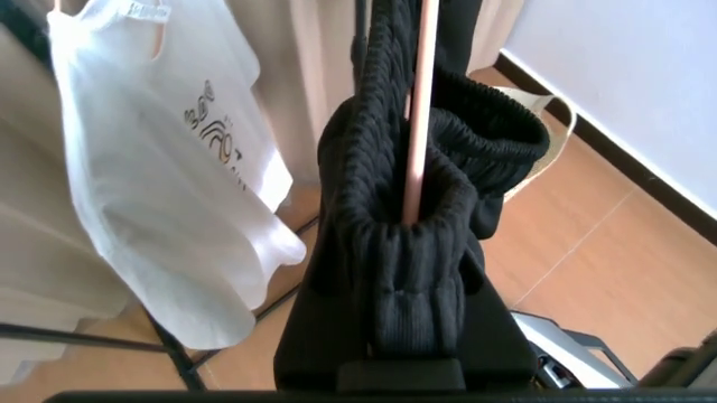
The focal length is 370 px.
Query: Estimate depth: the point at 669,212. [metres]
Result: Approximately 1.411 metres
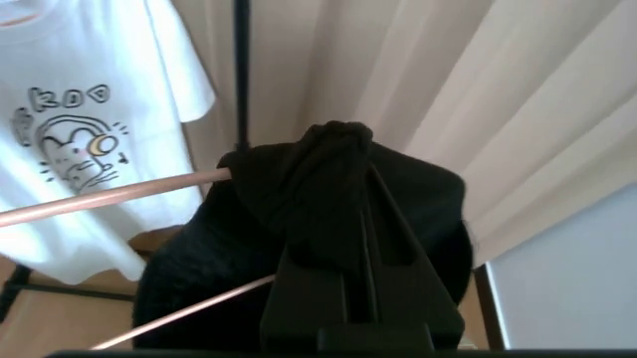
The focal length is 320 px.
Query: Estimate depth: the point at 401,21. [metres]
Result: Approximately 0.524 metres
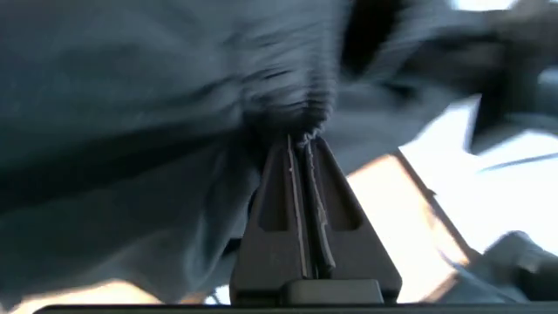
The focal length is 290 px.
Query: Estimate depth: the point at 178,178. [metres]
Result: Approximately 0.163 metres
